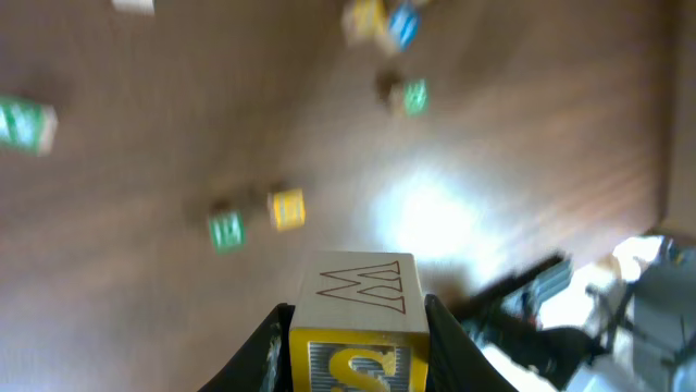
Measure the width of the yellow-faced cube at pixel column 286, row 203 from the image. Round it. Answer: 4 centimeters.
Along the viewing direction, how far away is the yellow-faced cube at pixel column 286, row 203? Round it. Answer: 37 centimeters.
